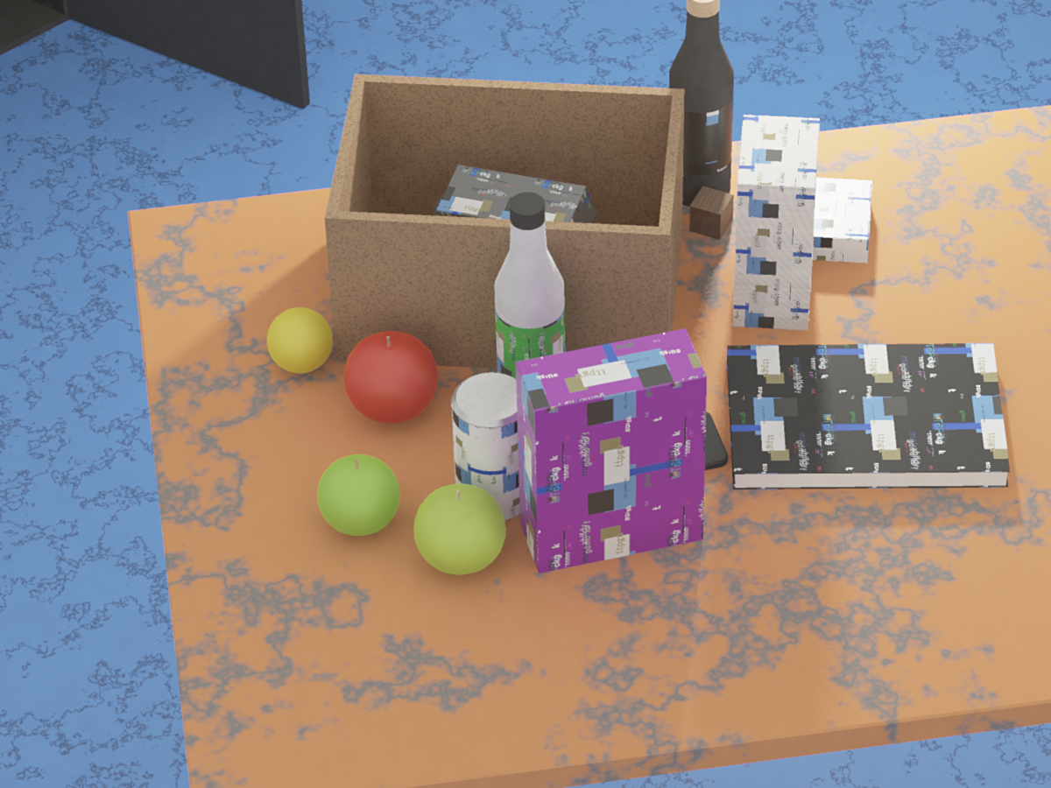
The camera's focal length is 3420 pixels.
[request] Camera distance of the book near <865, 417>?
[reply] Roughly 300 centimeters
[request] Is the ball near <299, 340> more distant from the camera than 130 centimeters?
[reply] Yes
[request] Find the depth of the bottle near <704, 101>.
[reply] Roughly 314 centimeters
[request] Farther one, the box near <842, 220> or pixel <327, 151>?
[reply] Pixel <327, 151>
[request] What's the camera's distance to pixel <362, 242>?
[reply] Roughly 299 centimeters
